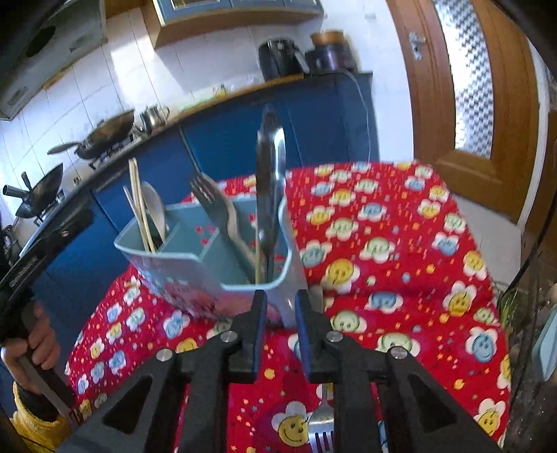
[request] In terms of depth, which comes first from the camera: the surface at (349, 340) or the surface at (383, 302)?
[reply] The surface at (349, 340)
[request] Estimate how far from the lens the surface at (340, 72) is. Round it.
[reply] 0.88 m
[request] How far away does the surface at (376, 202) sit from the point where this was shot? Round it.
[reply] 0.28 m
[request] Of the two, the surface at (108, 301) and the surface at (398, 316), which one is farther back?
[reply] The surface at (108, 301)
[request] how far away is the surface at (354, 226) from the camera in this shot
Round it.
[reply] 0.26 m
